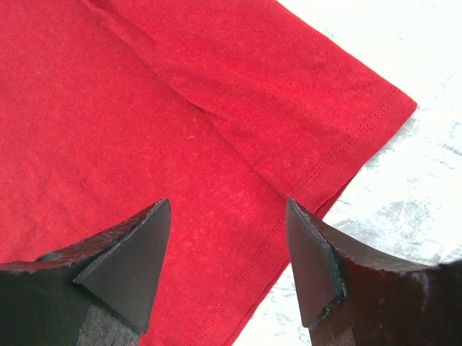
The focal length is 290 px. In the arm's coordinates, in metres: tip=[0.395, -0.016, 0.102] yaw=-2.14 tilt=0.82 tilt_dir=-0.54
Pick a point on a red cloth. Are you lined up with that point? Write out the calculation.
Red cloth: at (219, 107)
Spot straight below the gripper: (235, 187)
Offset right in the picture ≈ -0.012 m
Offset up in the picture ≈ 0.065 m
Picture right, in the arm's axes = (cos(yaw), sin(yaw)) = (cos(-2.14), sin(-2.14)) = (-0.539, -0.842)
Picture up, in the arm's axes = (-sin(yaw), cos(yaw)) = (0.842, -0.539)
Move = offset right · picture right + offset up · picture up = -0.012 · (-0.539, -0.842) + 0.065 · (0.842, -0.539) = (0.061, -0.025) m
Target = tip + move = (0.395, -0.016) + (0.061, -0.025) = (0.456, -0.041) m
Distance to move = √(0.061² + (-0.025)²) = 0.066 m
Lined up (within 0.02 m)? 0.066 ≥ 0.02, so no
